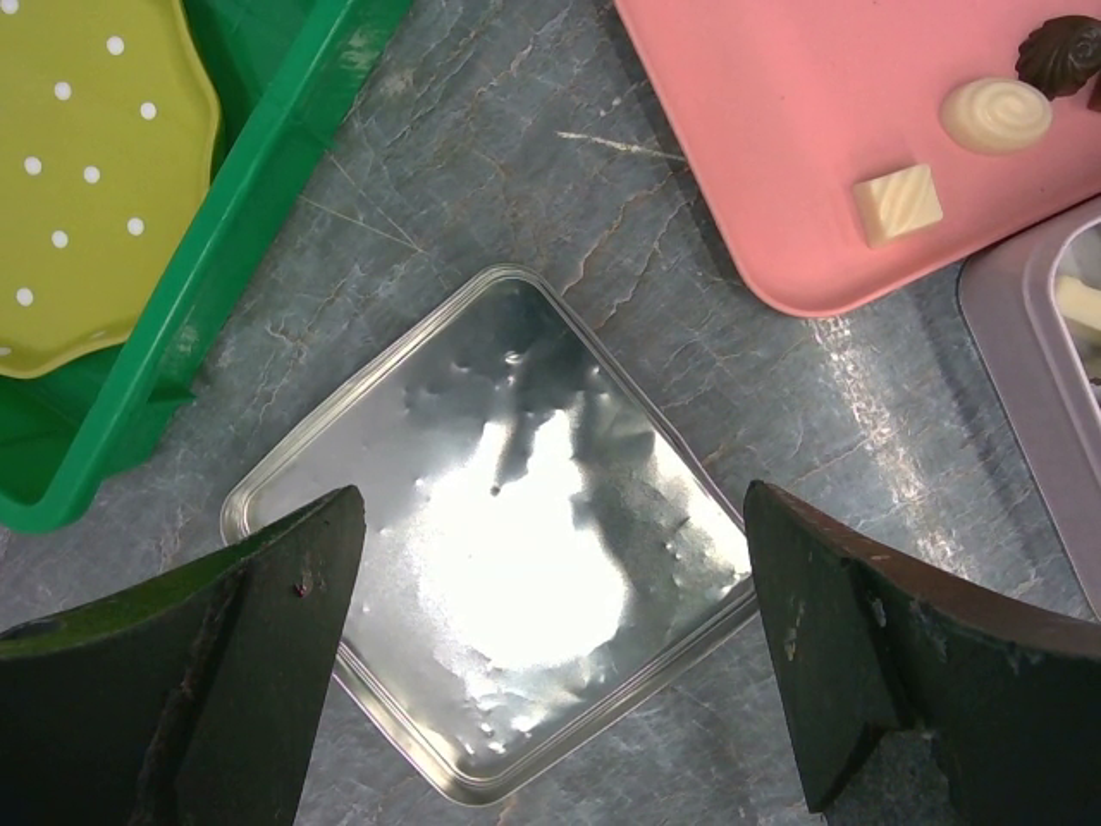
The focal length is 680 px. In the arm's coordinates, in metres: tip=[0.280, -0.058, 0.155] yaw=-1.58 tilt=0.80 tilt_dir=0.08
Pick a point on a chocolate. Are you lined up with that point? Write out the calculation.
Chocolate: pixel (1060, 52)
Where the gripper would land, going straight down: (588, 432)
Offset right in the picture ≈ 0.177 m
Offset up in the picture ≈ 0.144 m
Picture right, in the arm's axes = (cos(yaw), sin(yaw)) = (cos(-1.58), sin(-1.58)) = (-0.009, -1.000)
Picture up, in the arm's axes = (-sin(yaw), cos(yaw)) = (1.000, -0.009)
Move = offset right * picture right + offset up * picture up = 0.177 * (-0.009, -1.000) + 0.144 * (1.000, -0.009) = (0.142, -0.178) m
New position = tip + move = (0.280, -0.058) + (0.142, -0.178) = (0.422, -0.236) m
Distance to move = sqrt(0.142^2 + (-0.178)^2) = 0.228 m
Lined up (within 0.02 m)? 0.228 >= 0.02, so no
